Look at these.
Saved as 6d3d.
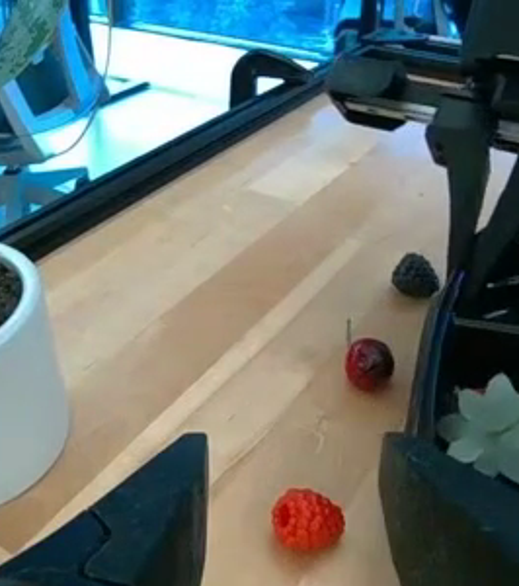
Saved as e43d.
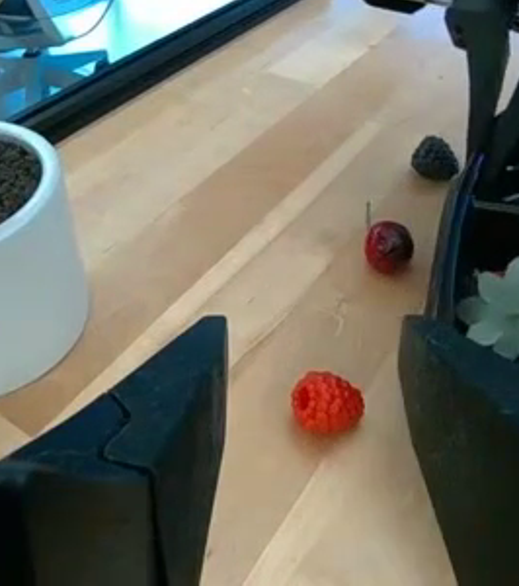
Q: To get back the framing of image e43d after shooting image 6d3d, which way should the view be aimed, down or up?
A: down
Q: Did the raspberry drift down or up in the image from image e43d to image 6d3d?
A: down
